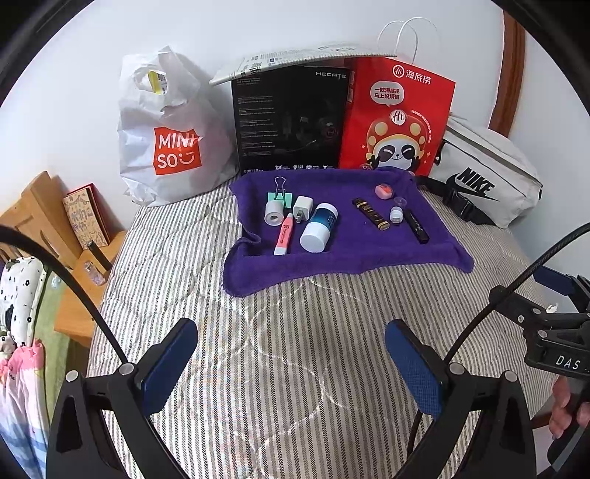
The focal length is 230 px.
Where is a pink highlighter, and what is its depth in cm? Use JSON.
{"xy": [285, 231], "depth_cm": 33.0}
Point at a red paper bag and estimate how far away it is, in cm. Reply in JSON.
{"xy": [398, 107], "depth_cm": 33.2}
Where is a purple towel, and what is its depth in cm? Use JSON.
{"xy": [359, 255], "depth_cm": 27.9}
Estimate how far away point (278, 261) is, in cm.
27.5
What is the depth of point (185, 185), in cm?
37.1
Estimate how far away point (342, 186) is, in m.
0.419
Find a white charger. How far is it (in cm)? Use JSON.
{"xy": [304, 205], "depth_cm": 34.8}
